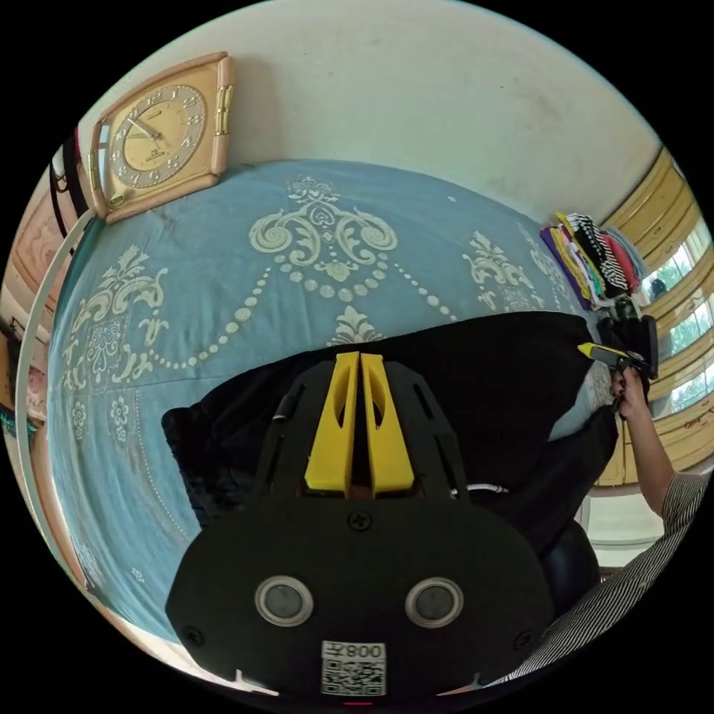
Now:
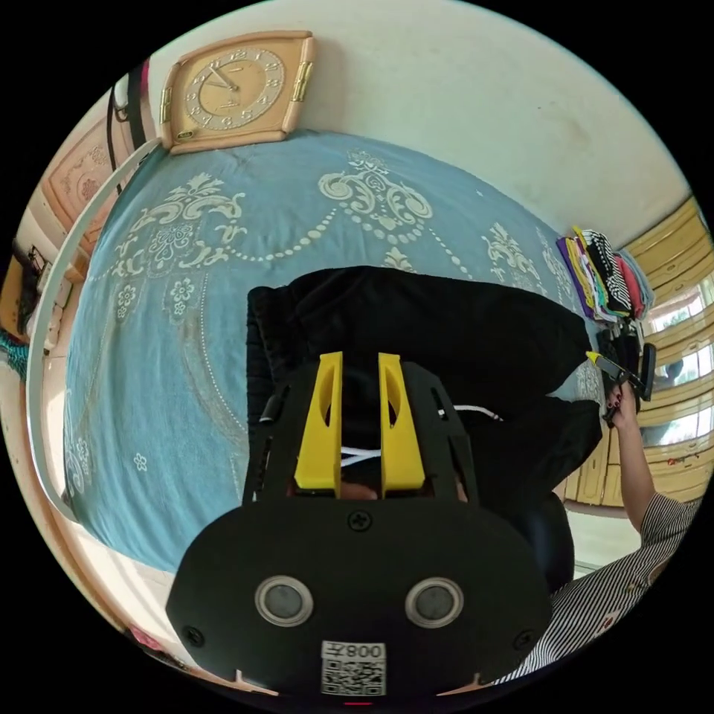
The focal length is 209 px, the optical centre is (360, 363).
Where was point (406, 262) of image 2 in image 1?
[366, 324]
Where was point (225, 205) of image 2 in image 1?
[149, 289]
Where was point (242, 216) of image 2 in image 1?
[163, 304]
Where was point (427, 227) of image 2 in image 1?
[392, 264]
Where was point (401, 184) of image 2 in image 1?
[355, 210]
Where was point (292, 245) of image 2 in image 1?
[217, 337]
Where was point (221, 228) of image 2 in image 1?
[144, 324]
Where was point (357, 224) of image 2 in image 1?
[297, 285]
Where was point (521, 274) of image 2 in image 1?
[513, 289]
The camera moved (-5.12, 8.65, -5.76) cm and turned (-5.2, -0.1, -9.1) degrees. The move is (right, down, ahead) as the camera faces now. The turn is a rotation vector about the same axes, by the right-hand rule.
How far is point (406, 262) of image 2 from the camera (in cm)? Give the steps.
Same point in image 1: (366, 324)
Lens distortion: too large to triangulate
Depth by eye ≈ 27.9 cm
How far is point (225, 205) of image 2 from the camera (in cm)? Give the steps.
Same point in image 1: (149, 289)
Lens distortion: too large to triangulate
Depth by eye ≈ 22.3 cm
